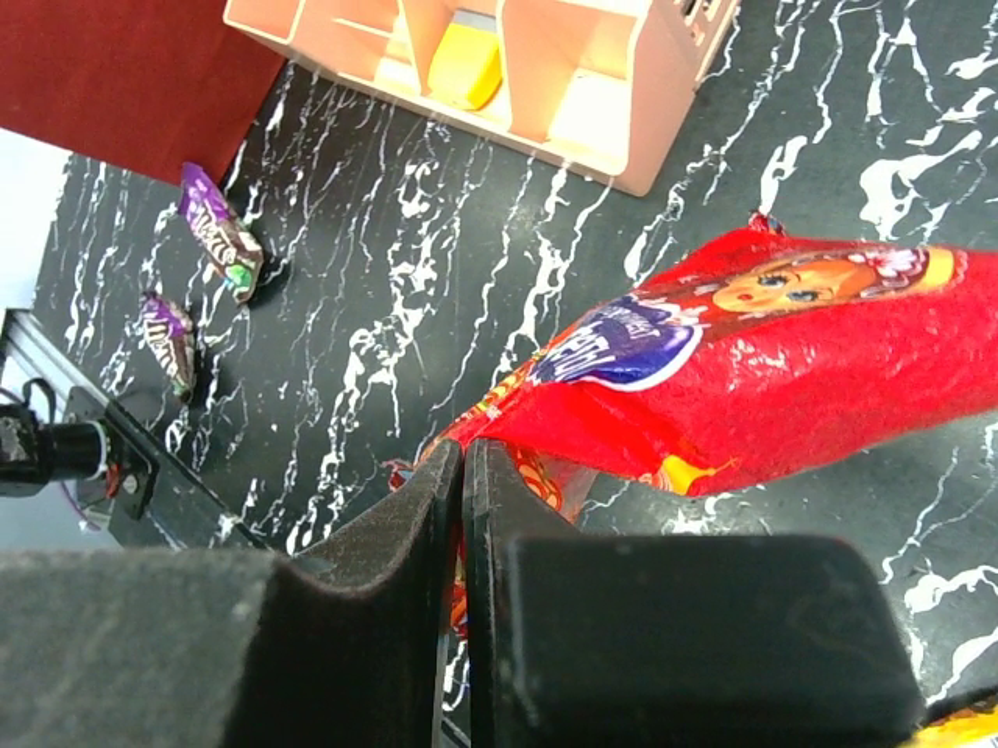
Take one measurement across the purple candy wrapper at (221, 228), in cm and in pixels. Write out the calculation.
Physical size: about 3.8 cm
Edge pixels: (202, 242), (238, 217)
Size in pixels = sqrt((238 - 202)^2 + (242 - 217)^2) = 44 px
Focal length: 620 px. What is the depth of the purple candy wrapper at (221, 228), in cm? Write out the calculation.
Depth = focal length * physical size / size in pixels = 620 * 3.8 / 44 = 53.5 cm
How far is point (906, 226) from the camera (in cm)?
29.4
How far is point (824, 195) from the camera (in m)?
0.313
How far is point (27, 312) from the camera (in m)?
0.809
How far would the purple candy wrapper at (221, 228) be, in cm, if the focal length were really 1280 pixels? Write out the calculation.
Depth = focal length * physical size / size in pixels = 1280 * 3.8 / 44 = 110.5 cm
